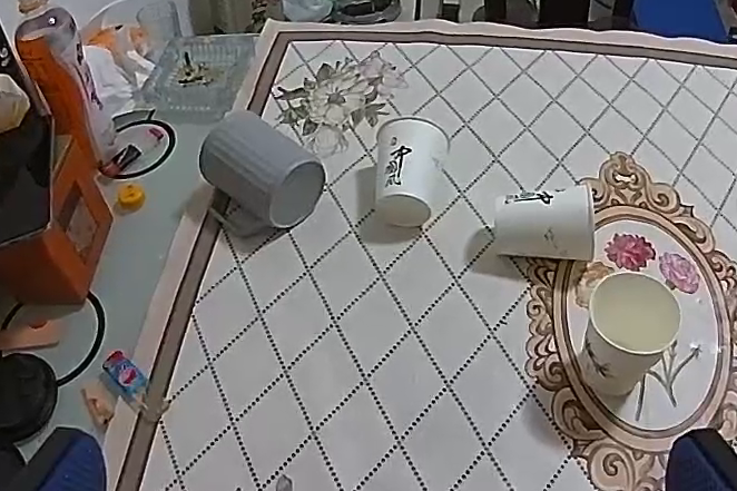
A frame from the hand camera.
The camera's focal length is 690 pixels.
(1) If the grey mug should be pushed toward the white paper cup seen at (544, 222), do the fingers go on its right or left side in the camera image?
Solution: Left.
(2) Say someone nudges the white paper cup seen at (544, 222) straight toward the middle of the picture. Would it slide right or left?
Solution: Left.
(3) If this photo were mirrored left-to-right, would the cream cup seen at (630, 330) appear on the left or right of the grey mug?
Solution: Left.
